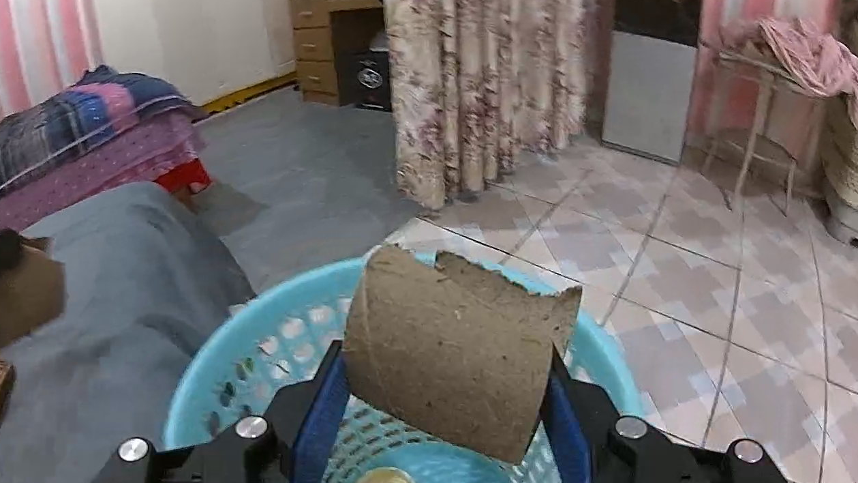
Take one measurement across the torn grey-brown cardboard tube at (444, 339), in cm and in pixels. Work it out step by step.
Real size ≈ 5.6 cm
Edges: (351, 305), (549, 377)
Size in pixels = √((549 - 351)² + (377 - 305)²) = 211 px
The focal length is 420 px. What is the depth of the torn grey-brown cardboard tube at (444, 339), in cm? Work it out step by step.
Distance from the camera = focal length × real size / size in pixels = 420 × 5.6 / 211 = 11.1 cm
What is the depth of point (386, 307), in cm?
11.2
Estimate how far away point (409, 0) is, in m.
0.870
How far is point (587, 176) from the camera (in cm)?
144.8
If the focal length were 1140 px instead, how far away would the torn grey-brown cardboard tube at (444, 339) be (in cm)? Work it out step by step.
Distance from the camera = focal length × real size / size in pixels = 1140 × 5.6 / 211 = 30.3 cm
